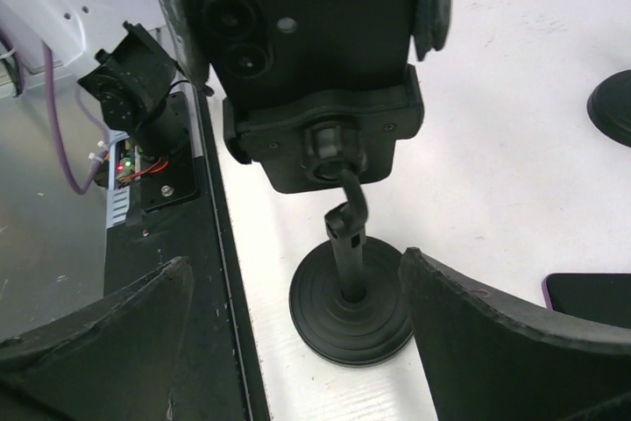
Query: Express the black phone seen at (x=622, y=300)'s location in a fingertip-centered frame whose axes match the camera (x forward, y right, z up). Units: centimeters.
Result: [15.0, 26.0, -5.1]
